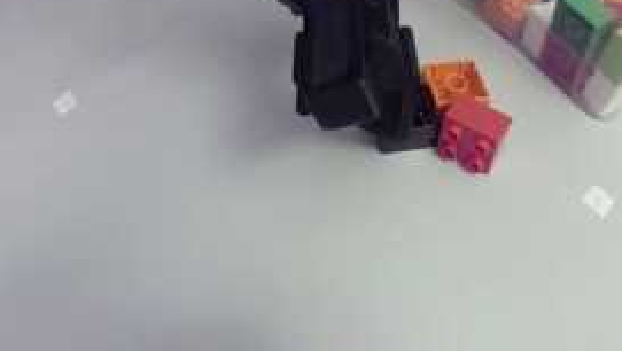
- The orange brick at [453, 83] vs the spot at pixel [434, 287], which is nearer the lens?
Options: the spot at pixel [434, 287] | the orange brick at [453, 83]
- the spot at pixel [434, 287]
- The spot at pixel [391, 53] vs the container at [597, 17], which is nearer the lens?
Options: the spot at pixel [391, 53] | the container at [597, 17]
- the spot at pixel [391, 53]
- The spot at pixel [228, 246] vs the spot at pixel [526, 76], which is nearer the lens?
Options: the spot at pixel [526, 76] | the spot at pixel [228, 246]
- the spot at pixel [228, 246]
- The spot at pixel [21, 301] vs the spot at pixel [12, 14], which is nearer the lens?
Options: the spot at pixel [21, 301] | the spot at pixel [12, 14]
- the spot at pixel [21, 301]
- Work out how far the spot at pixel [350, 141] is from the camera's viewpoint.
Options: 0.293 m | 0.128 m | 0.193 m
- 0.293 m
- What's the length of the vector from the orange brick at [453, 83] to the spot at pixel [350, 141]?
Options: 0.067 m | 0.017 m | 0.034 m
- 0.067 m
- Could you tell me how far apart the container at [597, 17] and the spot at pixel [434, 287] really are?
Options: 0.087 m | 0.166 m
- 0.166 m
